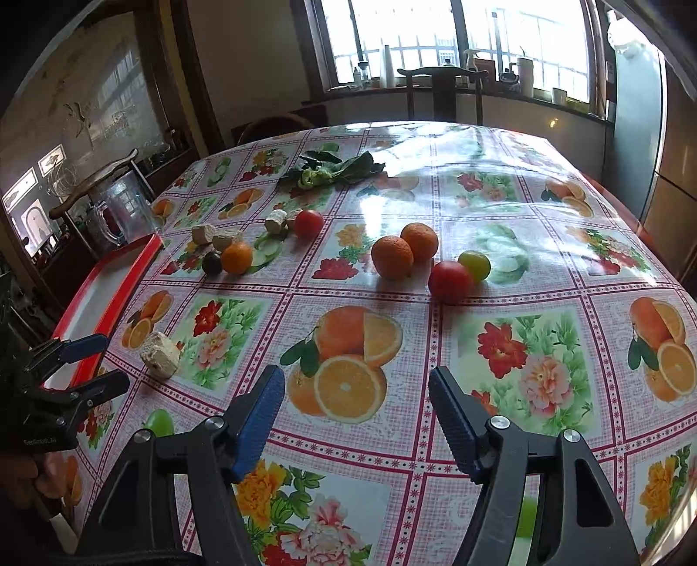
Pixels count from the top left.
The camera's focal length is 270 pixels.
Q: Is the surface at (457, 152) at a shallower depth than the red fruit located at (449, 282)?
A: No
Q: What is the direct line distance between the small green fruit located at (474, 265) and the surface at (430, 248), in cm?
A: 4.0 cm
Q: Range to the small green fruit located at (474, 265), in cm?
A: 19.0 cm
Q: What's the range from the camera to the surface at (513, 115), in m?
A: 0.998 m
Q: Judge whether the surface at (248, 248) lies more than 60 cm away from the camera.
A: No
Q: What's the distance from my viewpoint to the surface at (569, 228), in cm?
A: 20.8 cm
